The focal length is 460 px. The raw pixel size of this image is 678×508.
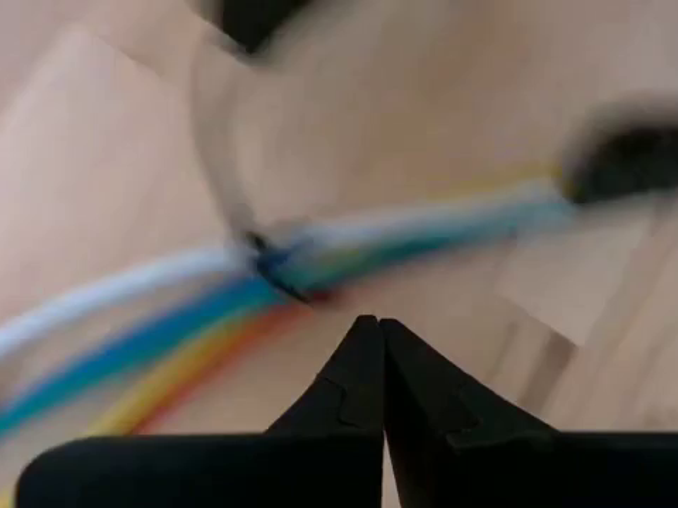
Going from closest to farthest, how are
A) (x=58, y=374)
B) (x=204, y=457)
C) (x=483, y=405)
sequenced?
1. (x=204, y=457)
2. (x=483, y=405)
3. (x=58, y=374)

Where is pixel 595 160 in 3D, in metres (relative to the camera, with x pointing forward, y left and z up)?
(0.140, -0.079, 0.029)

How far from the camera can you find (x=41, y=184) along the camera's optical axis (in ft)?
0.413

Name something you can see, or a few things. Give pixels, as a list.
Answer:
- cables (139, 332)

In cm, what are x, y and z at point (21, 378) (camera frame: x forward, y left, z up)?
(12.2, 8.6, -3.4)

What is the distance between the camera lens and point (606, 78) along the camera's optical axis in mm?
142

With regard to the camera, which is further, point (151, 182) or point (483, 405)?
point (151, 182)

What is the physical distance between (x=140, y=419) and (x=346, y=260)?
7.2 cm

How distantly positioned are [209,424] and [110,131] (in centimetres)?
8.6

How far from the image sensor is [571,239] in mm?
138

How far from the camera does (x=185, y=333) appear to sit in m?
0.127

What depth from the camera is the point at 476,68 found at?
138 mm

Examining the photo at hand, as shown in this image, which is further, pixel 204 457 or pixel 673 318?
pixel 673 318

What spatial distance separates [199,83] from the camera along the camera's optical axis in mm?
131

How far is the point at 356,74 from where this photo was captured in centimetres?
13.5

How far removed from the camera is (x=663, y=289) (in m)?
0.139

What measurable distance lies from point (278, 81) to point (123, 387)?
97 millimetres
